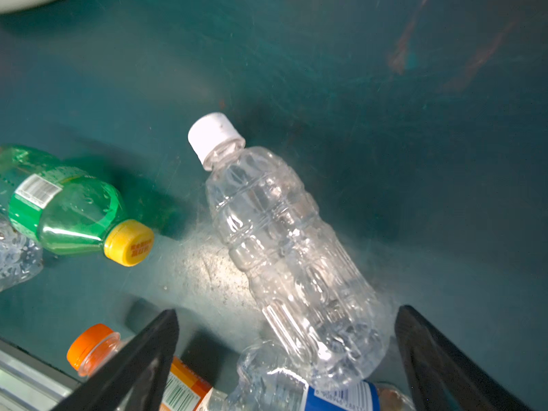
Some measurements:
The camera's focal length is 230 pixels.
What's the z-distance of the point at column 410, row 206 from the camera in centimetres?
16 cm.

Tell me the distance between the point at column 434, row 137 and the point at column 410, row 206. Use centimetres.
5 cm.

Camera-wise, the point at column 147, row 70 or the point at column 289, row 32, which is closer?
The point at column 289, row 32.

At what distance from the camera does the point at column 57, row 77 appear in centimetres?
24 cm.

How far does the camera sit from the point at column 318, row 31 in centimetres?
16 cm.

